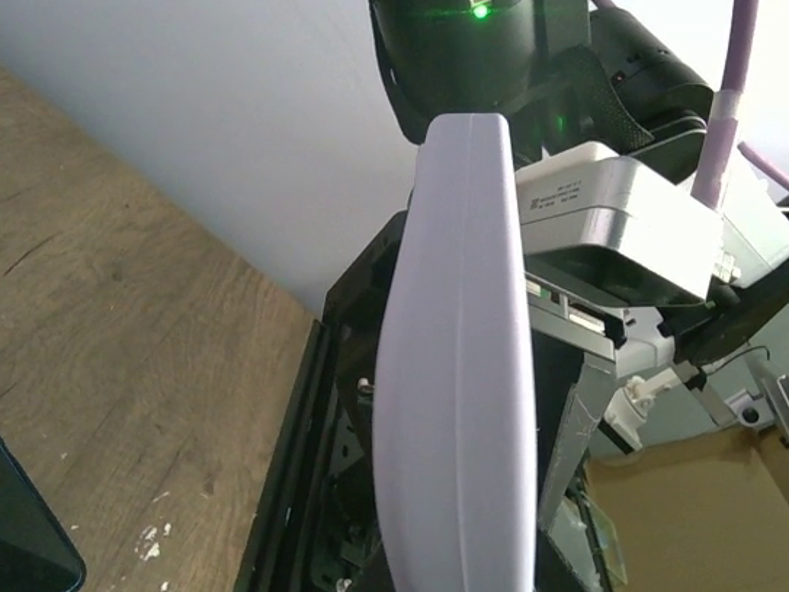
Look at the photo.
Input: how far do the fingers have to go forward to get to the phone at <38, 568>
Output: 16.0 centimetres
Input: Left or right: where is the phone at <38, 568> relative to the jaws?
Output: left
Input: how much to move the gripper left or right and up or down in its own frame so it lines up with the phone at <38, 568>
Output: 23.7 centimetres left / 17.5 centimetres down
